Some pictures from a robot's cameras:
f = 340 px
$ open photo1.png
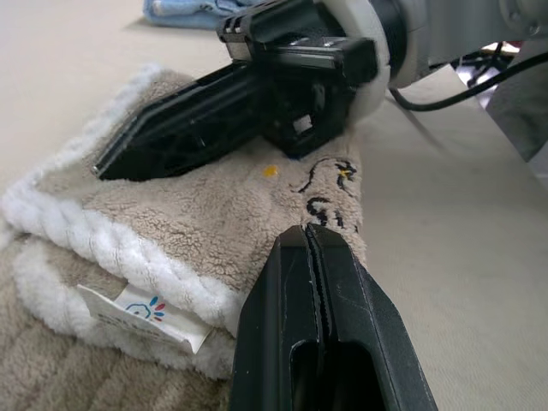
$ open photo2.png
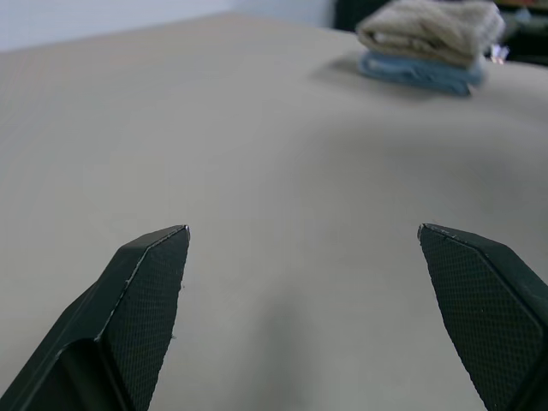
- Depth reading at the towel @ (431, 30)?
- roughly 41.8 cm
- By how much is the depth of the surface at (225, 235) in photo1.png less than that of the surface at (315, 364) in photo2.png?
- 4.1 cm
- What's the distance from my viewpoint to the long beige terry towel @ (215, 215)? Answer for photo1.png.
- roughly 10.4 cm
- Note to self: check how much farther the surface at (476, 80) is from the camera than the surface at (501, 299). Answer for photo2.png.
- roughly 36.4 cm
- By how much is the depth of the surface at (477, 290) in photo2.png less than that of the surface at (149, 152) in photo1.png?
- 4.6 cm
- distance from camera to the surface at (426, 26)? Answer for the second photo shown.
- roughly 42.0 cm
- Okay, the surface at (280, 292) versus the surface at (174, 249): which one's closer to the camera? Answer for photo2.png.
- the surface at (174, 249)
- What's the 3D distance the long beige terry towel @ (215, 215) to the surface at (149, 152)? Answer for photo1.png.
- roughly 3.8 cm
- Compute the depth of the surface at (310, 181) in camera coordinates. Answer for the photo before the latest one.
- roughly 12.2 cm
